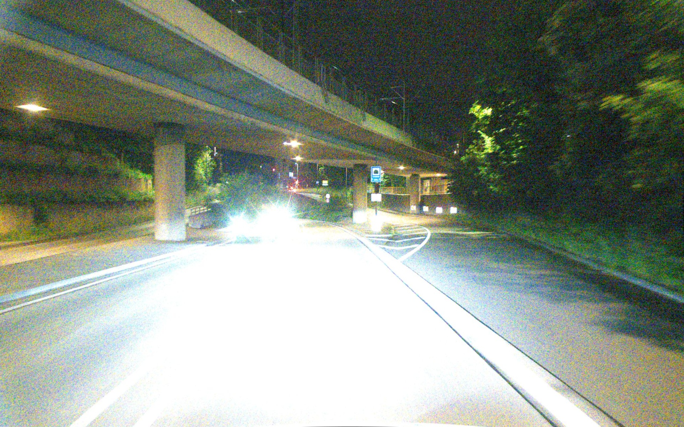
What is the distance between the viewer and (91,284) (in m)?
11.9

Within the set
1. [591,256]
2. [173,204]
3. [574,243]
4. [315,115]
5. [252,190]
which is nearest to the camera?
[591,256]

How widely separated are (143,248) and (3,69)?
789 cm

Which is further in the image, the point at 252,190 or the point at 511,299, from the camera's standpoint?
the point at 252,190

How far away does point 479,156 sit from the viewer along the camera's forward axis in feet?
121

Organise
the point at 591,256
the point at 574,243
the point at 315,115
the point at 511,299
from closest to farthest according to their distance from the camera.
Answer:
1. the point at 511,299
2. the point at 591,256
3. the point at 574,243
4. the point at 315,115

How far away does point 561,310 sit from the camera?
340 inches

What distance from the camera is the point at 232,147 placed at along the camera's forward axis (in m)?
38.4

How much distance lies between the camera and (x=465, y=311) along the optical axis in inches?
339

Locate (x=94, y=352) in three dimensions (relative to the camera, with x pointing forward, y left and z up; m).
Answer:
(6.12, 2.68, -1.44)

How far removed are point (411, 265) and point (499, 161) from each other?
17.9 m

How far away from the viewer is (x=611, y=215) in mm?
15253

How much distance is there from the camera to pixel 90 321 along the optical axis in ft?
25.8

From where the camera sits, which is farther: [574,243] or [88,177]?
[88,177]

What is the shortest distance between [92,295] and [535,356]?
7.79 m

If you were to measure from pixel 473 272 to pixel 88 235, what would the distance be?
24.2 meters

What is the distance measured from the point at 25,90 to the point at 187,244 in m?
8.51

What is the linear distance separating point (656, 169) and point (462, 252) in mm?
9922

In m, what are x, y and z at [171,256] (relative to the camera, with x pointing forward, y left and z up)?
(19.31, 5.92, -1.48)

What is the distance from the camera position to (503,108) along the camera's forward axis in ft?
97.6

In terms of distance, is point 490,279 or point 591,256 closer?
point 490,279

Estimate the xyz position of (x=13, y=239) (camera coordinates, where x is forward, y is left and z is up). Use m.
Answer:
(25.64, 14.90, -1.24)

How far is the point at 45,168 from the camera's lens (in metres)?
34.9
